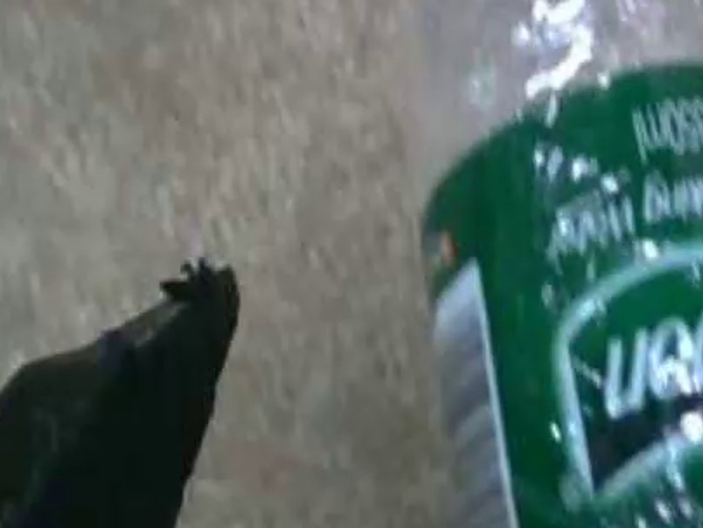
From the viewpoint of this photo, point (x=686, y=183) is 4 inches away.
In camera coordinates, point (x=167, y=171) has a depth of 7 inches.
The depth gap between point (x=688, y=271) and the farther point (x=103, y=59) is 4 inches.
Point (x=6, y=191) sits 7 inches from the camera.
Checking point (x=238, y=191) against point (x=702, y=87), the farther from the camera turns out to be point (x=238, y=191).
